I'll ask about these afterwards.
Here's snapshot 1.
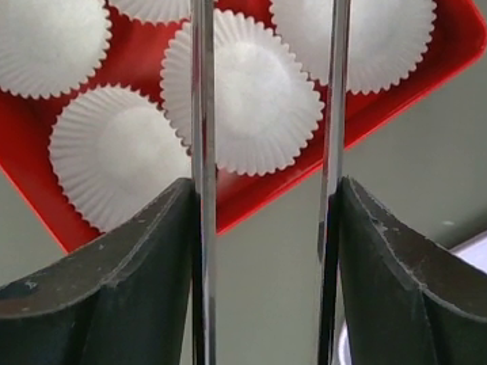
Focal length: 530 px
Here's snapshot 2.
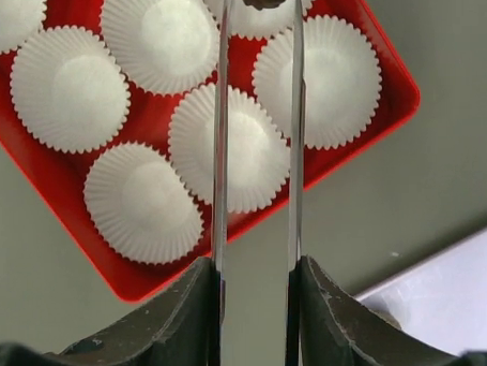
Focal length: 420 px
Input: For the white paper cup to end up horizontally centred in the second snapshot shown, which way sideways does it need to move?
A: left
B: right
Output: B
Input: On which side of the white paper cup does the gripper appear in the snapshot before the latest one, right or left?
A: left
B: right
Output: B
